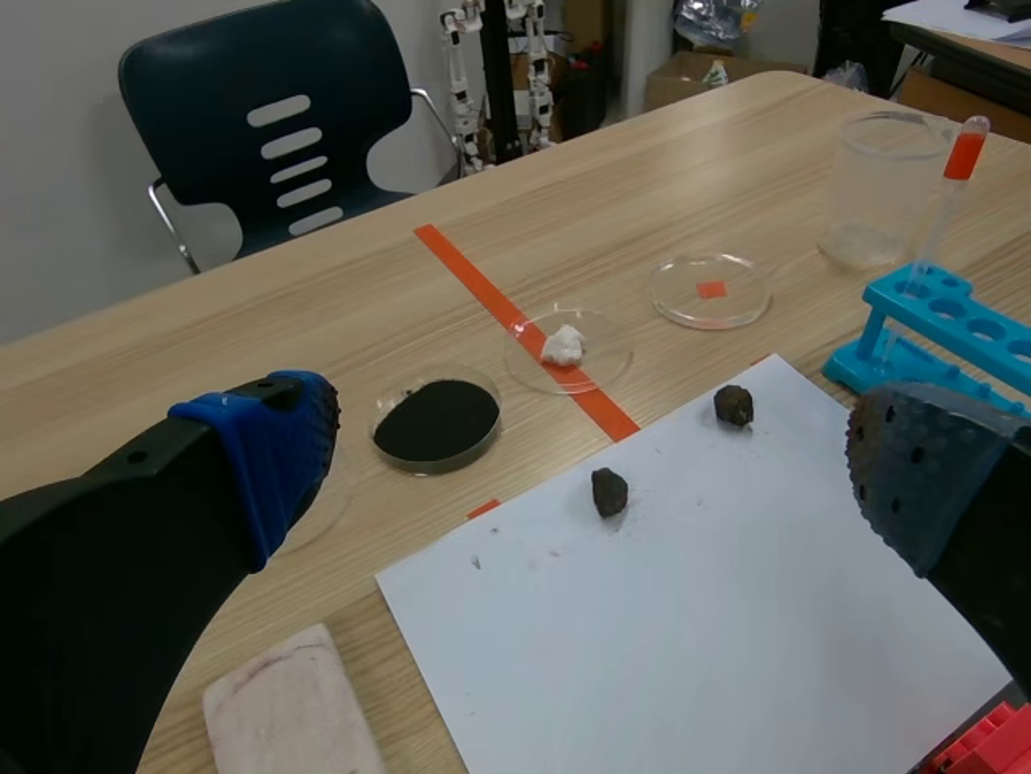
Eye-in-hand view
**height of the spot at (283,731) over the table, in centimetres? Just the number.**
1.5

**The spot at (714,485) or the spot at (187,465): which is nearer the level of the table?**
spot at (714,485)

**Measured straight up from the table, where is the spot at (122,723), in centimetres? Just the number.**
23.4

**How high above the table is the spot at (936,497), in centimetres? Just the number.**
22.7

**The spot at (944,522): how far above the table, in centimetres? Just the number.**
22.6

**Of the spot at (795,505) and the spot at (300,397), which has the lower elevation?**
spot at (795,505)

